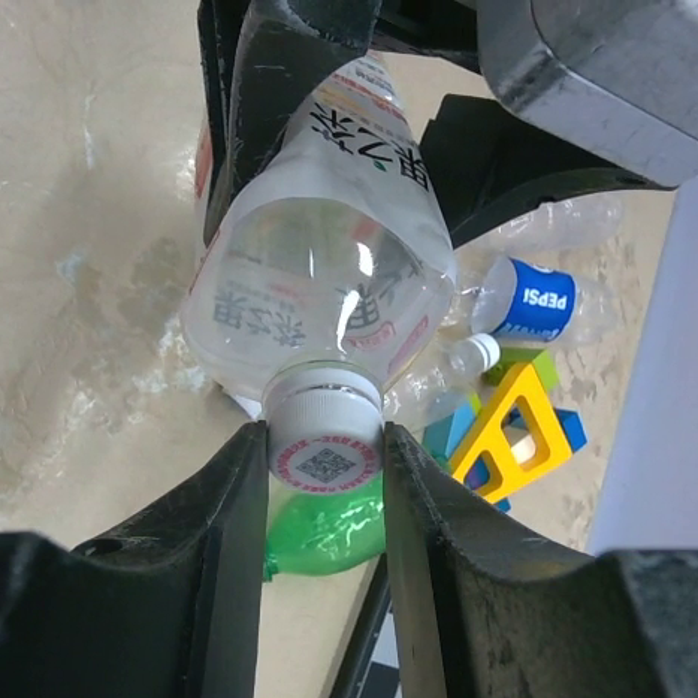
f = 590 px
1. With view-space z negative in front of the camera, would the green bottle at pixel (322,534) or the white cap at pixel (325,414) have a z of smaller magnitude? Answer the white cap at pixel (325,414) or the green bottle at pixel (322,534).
The white cap
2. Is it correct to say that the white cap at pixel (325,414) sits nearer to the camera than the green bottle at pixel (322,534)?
Yes
